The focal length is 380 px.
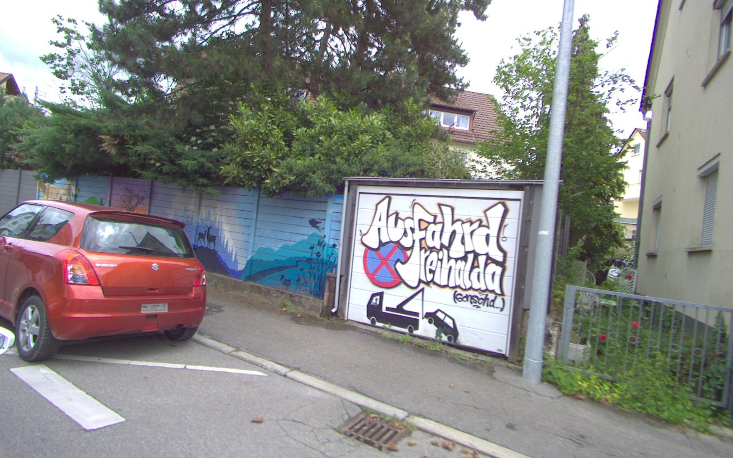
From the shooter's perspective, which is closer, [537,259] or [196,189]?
[537,259]

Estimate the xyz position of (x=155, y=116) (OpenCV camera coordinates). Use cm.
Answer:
(-462, -257, 817)

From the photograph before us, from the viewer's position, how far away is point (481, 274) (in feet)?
17.9

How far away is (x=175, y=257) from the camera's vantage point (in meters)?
4.31

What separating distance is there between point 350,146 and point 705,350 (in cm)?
580

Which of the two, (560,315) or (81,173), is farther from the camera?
(81,173)

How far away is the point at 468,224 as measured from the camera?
219 inches

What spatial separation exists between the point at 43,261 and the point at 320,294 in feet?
12.7

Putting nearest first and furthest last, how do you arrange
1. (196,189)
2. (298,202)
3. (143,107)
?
(298,202)
(196,189)
(143,107)

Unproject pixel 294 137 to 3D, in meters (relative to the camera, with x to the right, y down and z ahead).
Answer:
(-1.43, -1.91, 7.33)

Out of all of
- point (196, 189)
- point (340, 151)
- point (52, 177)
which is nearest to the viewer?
point (340, 151)

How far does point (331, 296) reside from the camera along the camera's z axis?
6.43 meters

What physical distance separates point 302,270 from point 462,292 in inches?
115

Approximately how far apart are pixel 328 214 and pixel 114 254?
3485mm

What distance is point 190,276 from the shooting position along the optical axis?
14.5 feet

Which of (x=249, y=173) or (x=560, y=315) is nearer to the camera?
(x=560, y=315)

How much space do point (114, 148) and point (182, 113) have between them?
1704 millimetres

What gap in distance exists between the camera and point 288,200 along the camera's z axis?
7.13m

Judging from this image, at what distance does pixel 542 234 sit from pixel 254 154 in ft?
15.2

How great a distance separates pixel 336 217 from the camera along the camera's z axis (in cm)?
656

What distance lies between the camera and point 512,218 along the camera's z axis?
534cm

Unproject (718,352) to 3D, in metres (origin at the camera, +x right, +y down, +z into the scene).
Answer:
(4.11, 1.28, 4.42)

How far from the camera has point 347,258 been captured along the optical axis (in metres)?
6.43
